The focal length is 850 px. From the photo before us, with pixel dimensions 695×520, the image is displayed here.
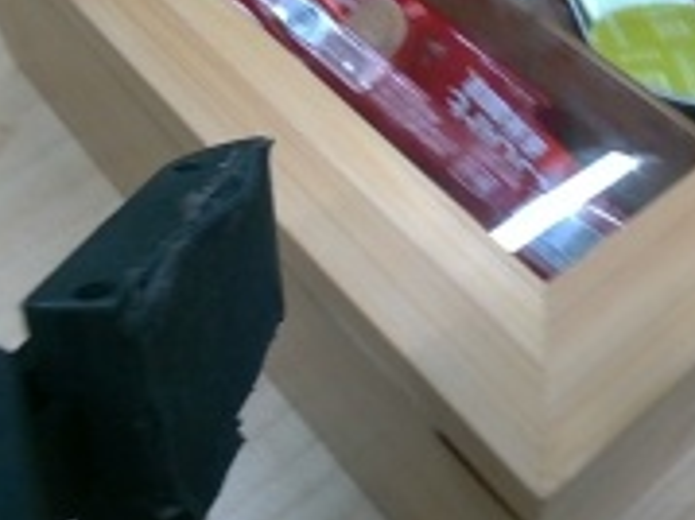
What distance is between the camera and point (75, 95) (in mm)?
231

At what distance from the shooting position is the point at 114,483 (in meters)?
0.084

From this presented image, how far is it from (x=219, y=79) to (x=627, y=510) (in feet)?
0.421

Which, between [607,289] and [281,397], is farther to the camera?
[281,397]

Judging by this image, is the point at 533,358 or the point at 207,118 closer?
the point at 533,358

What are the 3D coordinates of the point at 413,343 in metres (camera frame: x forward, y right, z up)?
(0.128, 0.010, -0.012)

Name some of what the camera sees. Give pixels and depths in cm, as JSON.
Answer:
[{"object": "compartmented bamboo tea box", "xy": [654, 312], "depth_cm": 12.8}]

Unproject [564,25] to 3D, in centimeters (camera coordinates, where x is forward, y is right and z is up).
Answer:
(20.5, 5.5, 6.0)

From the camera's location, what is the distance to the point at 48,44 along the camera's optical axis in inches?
8.86

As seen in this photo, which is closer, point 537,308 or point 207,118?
point 537,308

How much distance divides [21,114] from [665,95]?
197 millimetres

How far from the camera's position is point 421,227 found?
0.139 metres

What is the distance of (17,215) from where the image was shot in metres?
0.251

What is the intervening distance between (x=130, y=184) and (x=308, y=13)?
7.0 centimetres

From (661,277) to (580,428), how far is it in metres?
0.030

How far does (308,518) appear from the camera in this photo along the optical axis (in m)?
0.195

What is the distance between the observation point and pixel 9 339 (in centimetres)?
22.8

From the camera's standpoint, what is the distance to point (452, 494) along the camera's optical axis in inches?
5.47
